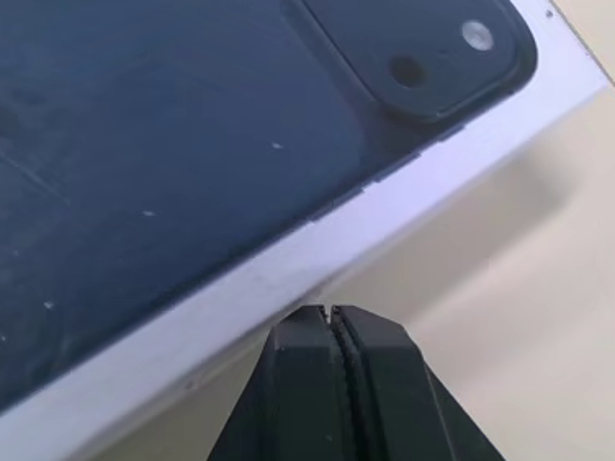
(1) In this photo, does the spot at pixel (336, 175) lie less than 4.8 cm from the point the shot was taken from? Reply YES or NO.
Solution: NO
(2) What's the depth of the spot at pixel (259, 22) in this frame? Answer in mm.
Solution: 109 mm
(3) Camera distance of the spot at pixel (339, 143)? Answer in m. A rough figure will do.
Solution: 0.11 m
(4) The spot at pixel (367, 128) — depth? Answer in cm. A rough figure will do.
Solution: 11 cm
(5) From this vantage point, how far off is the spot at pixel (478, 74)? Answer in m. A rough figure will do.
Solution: 0.12 m
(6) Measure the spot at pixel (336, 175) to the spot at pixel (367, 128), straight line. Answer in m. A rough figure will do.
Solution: 0.01 m
